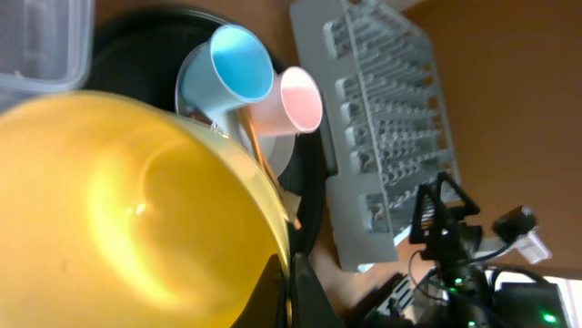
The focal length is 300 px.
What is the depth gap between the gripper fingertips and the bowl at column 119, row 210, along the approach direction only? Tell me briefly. 1.4 inches.
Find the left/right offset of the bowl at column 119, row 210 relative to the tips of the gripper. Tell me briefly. 3.0 inches left, approximately.
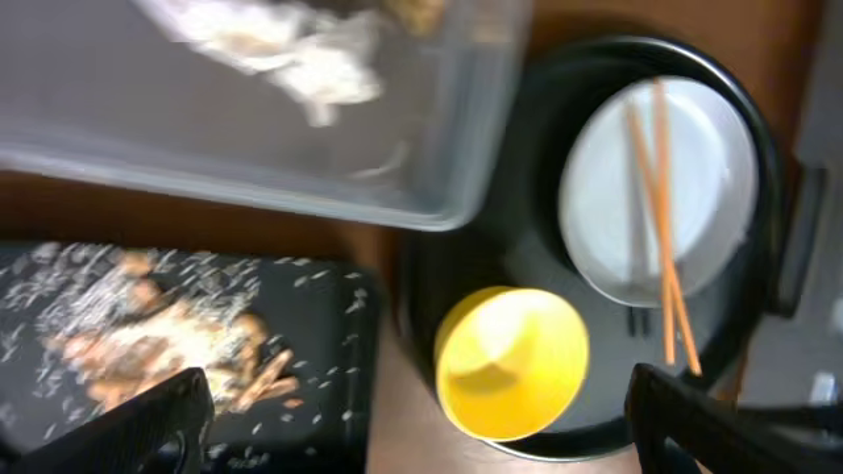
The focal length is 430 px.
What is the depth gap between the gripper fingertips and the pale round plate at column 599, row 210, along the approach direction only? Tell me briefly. 10.2 inches.
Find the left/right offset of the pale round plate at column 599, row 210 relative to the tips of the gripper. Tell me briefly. 5.8 inches right, approximately.
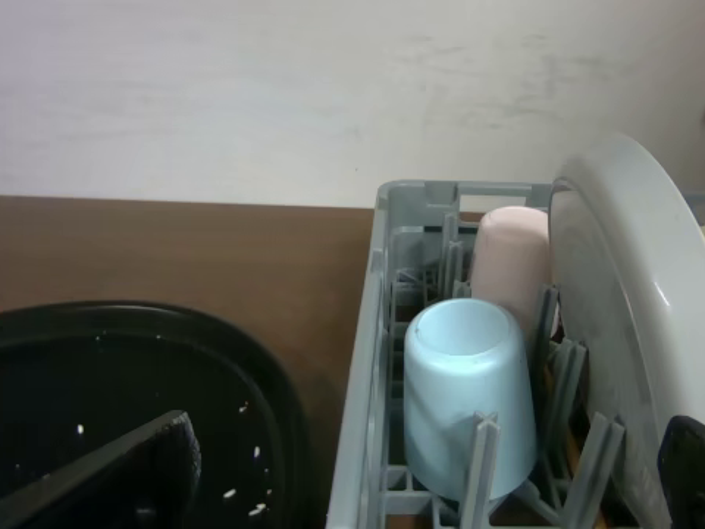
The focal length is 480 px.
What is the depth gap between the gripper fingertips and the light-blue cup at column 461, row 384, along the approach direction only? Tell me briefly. 3.8 inches.
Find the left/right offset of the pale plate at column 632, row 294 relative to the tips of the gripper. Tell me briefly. 2.6 inches right, approximately.
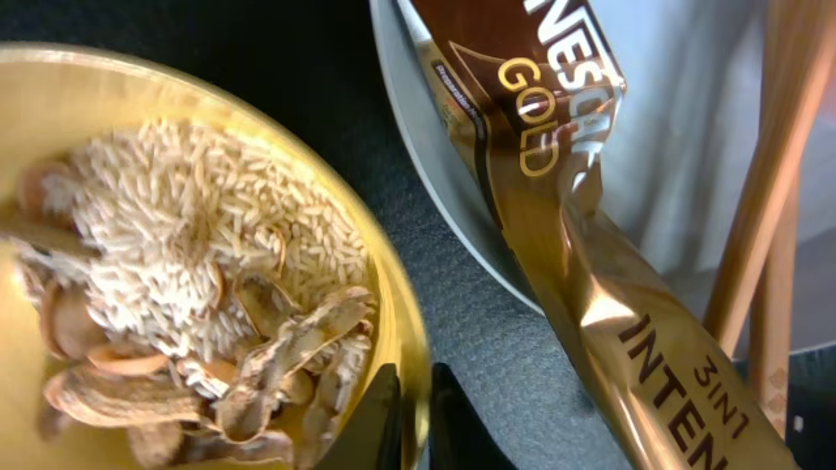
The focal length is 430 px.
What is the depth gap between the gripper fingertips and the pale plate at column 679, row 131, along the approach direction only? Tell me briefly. 1.7 inches.
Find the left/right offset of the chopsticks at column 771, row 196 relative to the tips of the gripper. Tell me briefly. 3.1 inches right, approximately.
